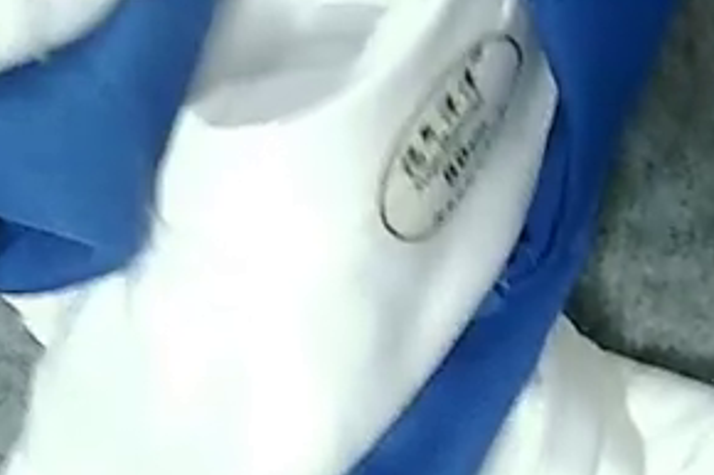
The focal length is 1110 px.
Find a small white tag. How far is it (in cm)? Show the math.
Position in the image: (439, 158)
Edge pixels: (398, 237), (499, 35)
Size in pixels = √((499 − 398)² + (237 − 35)²) = 226 px
Real size ≈ 3.2 cm
Depth = focal length × real size ÷ size in pixels = 1110 × 3.2 ÷ 226 = 15.7 cm
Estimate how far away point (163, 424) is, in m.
0.176
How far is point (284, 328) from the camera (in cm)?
16.4
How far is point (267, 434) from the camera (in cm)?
17.2
